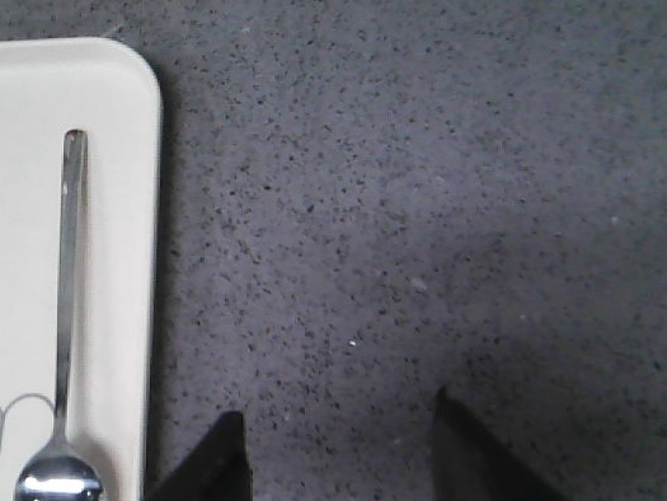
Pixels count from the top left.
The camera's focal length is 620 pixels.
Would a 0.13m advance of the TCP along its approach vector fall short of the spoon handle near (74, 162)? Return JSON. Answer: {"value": true}
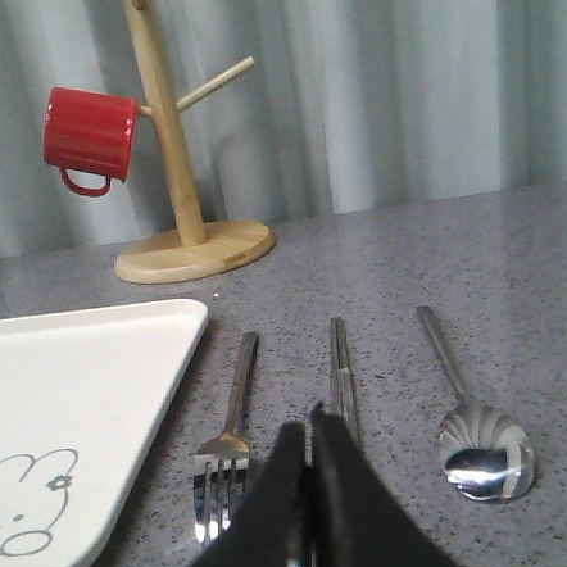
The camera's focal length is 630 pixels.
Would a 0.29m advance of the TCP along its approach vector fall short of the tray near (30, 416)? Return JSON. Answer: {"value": false}
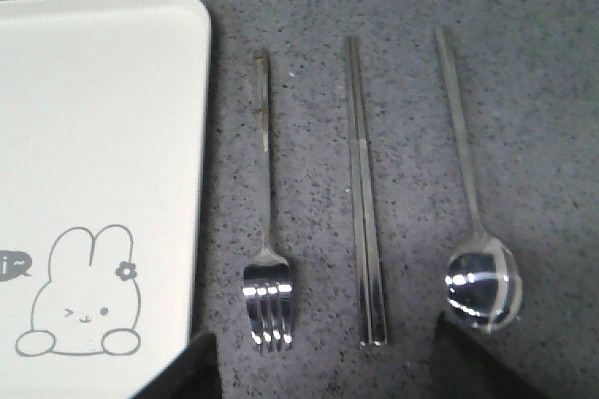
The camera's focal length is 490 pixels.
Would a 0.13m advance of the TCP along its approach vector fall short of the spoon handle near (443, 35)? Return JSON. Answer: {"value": true}
